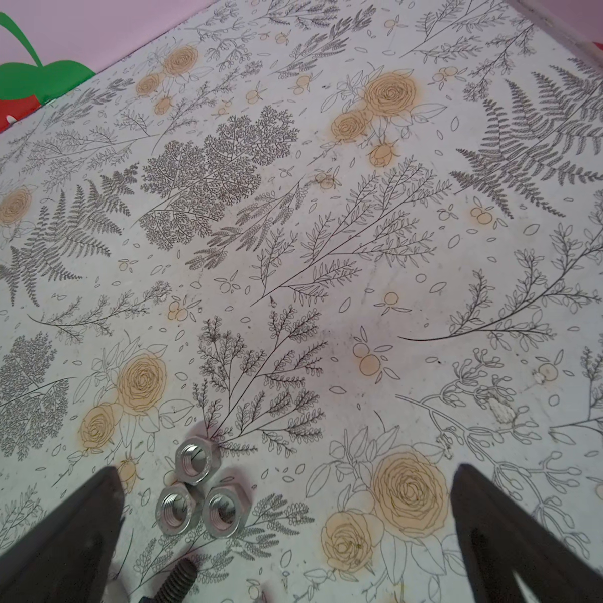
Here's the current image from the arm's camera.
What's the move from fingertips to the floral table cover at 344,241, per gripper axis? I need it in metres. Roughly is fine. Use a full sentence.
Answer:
Relative to the gripper's fingertips, the floral table cover is positioned 0.04m to the right, 0.01m up and 0.17m forward.
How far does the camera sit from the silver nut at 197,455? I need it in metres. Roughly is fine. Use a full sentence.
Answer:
The z-distance from the camera to the silver nut at 197,455 is 0.21m.
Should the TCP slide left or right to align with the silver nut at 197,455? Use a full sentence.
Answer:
Compared with the jaws, the silver nut at 197,455 is off to the left.
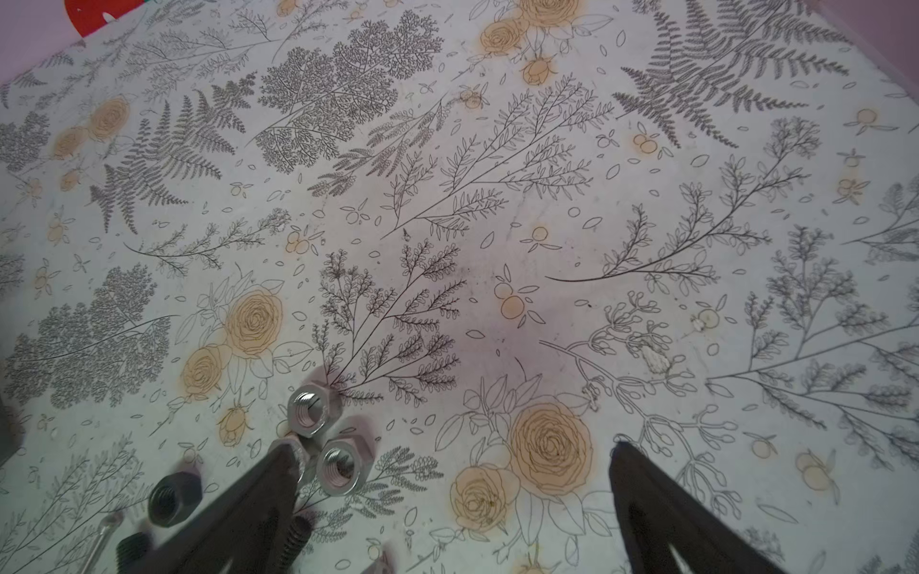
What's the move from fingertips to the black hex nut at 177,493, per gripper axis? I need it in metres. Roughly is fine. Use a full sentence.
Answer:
Relative to the gripper's fingertips, the black hex nut at 177,493 is positioned 0.15m to the left, 0.08m down and 0.04m forward.
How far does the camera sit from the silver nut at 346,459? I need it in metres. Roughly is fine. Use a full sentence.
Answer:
The z-distance from the camera to the silver nut at 346,459 is 0.17m.
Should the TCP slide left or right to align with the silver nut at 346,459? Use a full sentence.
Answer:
Compared with the jaws, the silver nut at 346,459 is off to the left.
